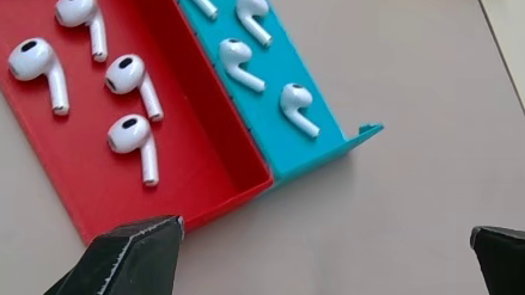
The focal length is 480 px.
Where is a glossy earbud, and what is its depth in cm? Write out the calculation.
Position in the image: (130, 134)
Edges: (117, 122), (157, 164)
Size in pixels = sqrt((157 - 117)**2 + (164 - 122)**2) = 58 px
Real size ~ 2.3 cm
Distance from the camera = focal length * real size / size in pixels = 480 * 2.3 / 58 = 19.0 cm
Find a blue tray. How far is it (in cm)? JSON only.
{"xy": [291, 152], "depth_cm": 24.2}
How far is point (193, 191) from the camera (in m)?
0.210
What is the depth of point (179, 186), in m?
0.208
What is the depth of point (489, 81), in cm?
35.2
